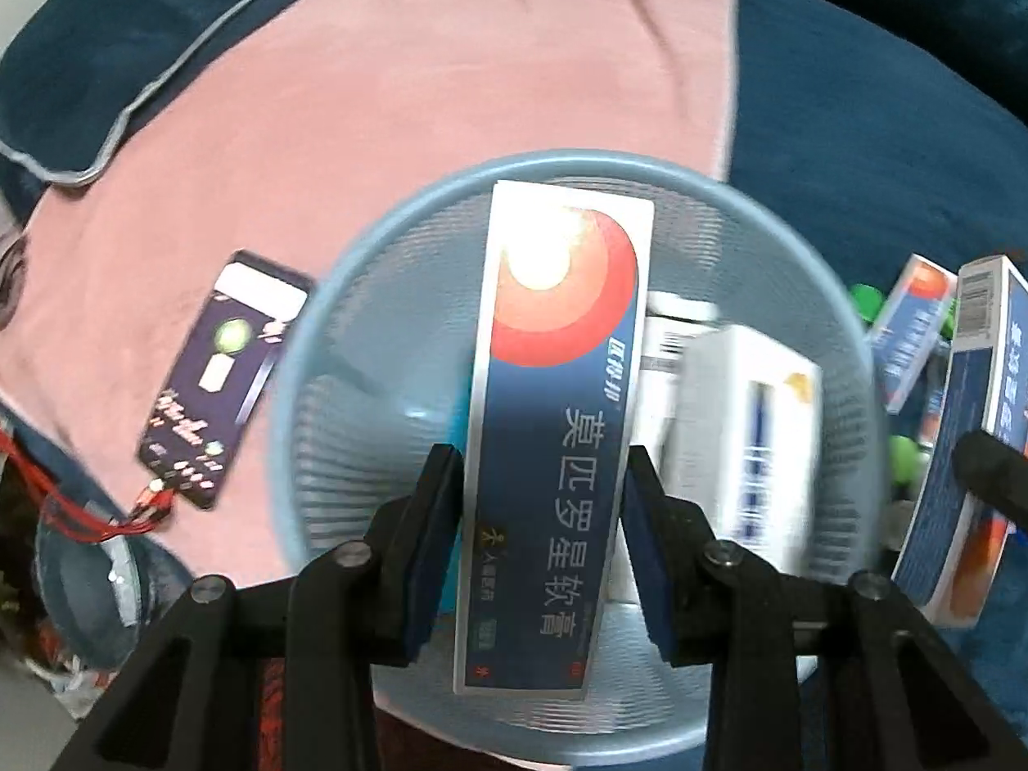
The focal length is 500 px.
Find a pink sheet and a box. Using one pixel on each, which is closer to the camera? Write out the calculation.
Pink sheet: at (417, 58), depth ≈ 36.2 cm
Box: at (556, 443), depth ≈ 10.4 cm
Depths: 10.4 < 36.2
Answer: box
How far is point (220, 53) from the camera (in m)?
0.345
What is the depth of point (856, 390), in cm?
18.9
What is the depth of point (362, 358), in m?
0.212
